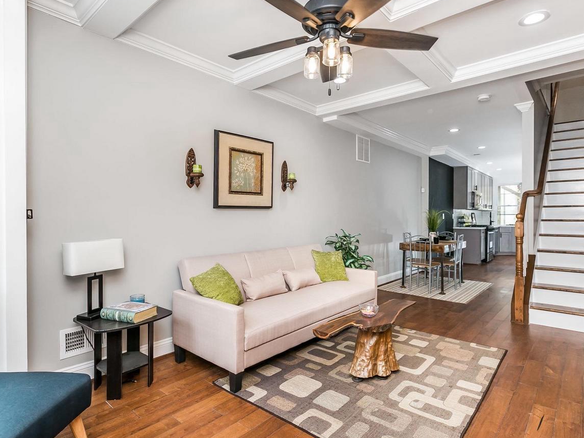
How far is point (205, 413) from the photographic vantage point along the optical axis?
7.06ft

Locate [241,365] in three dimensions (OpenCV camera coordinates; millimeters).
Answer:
(-363, 1049, 2410)

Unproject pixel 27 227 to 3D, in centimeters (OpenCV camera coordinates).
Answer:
(-177, 6, 229)

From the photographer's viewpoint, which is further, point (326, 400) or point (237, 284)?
point (237, 284)

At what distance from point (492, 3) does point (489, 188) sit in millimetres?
9956

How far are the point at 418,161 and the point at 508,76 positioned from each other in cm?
427

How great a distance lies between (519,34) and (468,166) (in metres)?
6.56

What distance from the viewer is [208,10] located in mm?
2485

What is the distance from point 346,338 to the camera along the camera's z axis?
3436 mm

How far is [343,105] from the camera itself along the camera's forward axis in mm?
4404

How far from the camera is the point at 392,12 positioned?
2.31 metres

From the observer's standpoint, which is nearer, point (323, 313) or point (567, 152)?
point (323, 313)

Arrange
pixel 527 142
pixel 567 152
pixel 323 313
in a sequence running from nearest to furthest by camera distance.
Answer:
pixel 323 313, pixel 527 142, pixel 567 152

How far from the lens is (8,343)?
205 cm

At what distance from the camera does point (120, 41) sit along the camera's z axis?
109 inches

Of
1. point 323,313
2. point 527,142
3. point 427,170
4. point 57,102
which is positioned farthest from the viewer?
point 427,170

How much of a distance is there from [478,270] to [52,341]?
25.4 feet

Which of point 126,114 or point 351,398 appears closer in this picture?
point 351,398

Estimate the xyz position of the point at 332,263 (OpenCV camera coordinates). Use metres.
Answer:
(0.49, 0.54, 4.11)

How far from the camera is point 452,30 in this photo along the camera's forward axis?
8.89ft

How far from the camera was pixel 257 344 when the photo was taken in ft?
8.29

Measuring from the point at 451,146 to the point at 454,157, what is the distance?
0.73 meters

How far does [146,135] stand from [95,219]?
0.81 meters
